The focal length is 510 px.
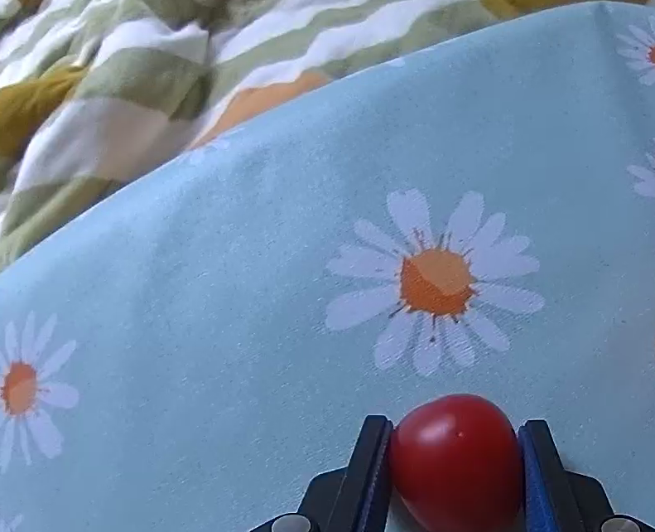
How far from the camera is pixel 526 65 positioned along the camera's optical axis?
181mm

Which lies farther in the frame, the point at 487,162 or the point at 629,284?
the point at 487,162

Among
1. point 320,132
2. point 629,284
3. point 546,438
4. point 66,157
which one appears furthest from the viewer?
point 66,157

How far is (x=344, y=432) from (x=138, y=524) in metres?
0.068

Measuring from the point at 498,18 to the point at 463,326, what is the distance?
1.110 ft

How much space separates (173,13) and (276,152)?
441 mm

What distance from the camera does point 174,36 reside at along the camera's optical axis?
1.564 ft

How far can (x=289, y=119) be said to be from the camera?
0.605ft

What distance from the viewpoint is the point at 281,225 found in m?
0.162

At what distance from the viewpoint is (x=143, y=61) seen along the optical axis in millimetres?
427

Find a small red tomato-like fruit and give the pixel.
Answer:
(455,468)

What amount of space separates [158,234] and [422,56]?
12.1cm

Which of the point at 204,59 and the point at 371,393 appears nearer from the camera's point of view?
the point at 371,393

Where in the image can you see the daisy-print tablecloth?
(262, 376)

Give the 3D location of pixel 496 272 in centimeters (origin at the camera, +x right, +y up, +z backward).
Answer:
(4.8, -0.2, -14.2)

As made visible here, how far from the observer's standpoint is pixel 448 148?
0.544 feet

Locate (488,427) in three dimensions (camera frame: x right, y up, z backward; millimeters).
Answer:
(33, -34, -99)

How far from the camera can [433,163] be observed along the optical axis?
0.164 m

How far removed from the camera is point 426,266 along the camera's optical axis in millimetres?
147
